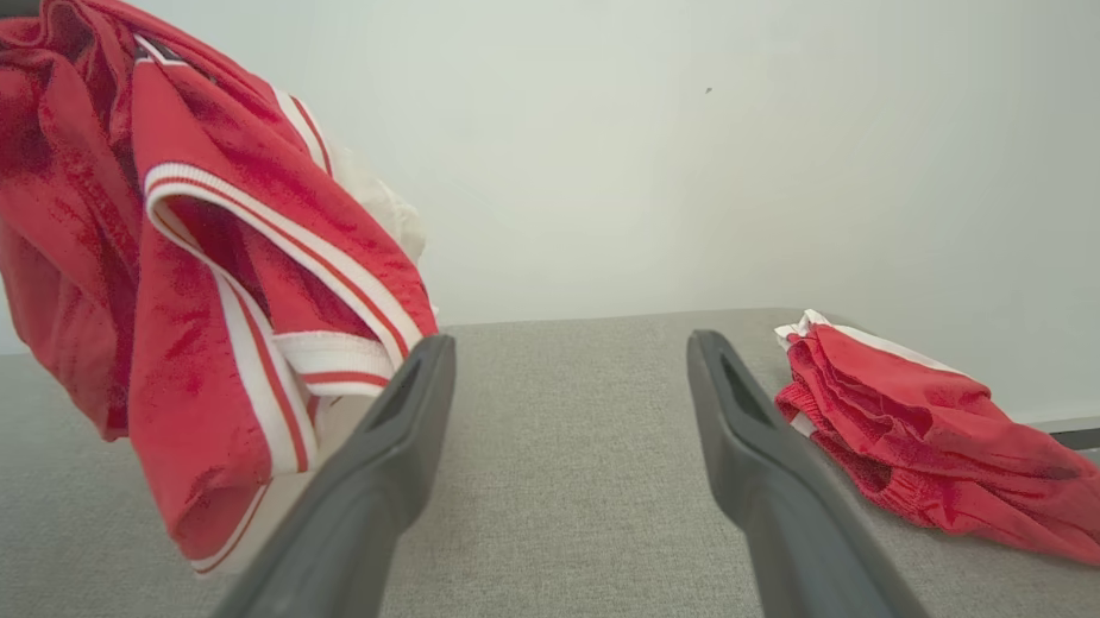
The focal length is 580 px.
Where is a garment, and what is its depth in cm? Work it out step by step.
Pixel: (188, 254)
Edge pixels: (31, 350), (318, 133)
Size in pixels = sqrt((318 - 31)^2 + (350 - 133)^2) = 360 px
Real size ≈ 13.0 cm
Distance from the camera = focal length * real size / size in pixels = 580 * 13.0 / 360 = 20.9 cm
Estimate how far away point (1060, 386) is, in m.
0.805
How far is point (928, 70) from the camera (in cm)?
63.5
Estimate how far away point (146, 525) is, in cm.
29.5
